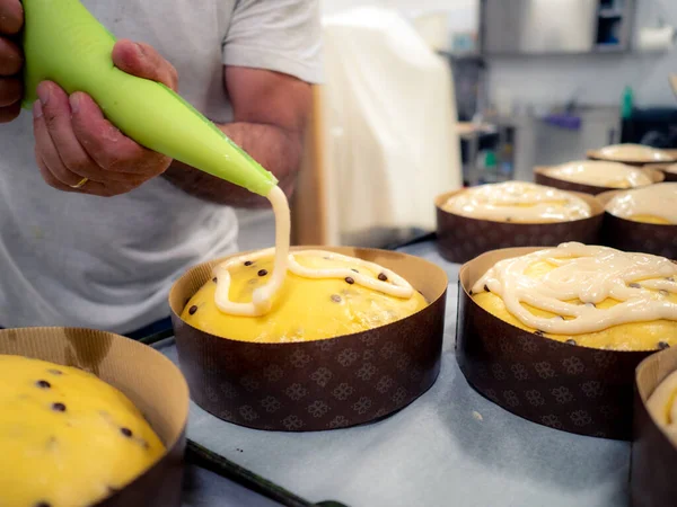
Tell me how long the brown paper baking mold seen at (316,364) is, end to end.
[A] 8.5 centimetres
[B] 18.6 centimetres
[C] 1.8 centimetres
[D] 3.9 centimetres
[B]
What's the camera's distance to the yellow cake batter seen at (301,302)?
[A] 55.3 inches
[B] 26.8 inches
[B]
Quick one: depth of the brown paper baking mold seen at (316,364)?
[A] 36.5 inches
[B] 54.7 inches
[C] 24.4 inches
[C]
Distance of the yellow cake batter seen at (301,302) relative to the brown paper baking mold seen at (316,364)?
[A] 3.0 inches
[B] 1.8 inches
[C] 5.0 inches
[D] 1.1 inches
[A]
